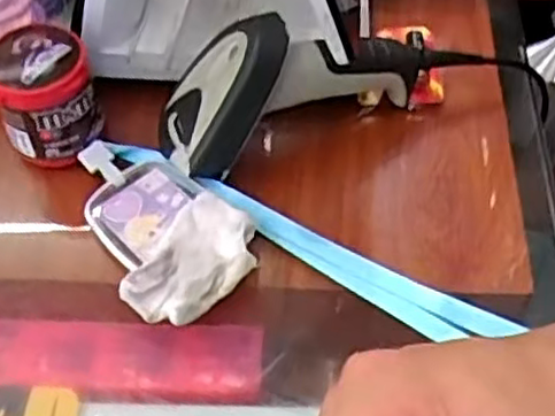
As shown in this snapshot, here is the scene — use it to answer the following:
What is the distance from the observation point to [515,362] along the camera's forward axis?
219mm

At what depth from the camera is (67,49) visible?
0.521 meters

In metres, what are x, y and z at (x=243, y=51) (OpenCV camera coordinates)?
(-0.021, -0.097, 0.501)

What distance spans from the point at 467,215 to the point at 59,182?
0.923 ft

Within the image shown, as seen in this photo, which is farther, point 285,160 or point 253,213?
point 285,160

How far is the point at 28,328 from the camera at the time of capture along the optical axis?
552 millimetres

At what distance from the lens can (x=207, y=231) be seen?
502 mm

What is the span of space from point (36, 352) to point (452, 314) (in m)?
0.271

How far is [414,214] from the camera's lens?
53.7cm

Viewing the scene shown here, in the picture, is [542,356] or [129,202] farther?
[129,202]

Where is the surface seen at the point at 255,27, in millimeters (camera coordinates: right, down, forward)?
(-13, -111, 498)

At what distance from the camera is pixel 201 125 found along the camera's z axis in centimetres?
52.6

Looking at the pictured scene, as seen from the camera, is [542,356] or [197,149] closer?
[542,356]

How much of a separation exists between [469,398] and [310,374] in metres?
0.311

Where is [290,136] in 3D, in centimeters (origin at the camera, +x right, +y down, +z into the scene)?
(1.0, -5.6, 63.2)

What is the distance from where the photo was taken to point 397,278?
50.7 centimetres

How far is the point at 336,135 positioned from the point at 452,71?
0.099 meters

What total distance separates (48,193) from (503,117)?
1.090 feet

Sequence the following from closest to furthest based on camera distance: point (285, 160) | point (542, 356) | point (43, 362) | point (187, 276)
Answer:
point (542, 356) < point (187, 276) < point (43, 362) < point (285, 160)

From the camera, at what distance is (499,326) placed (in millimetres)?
481

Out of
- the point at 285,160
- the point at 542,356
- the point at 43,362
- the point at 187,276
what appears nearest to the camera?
the point at 542,356

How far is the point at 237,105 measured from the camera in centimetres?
51.3

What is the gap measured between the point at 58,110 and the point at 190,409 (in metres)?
0.206
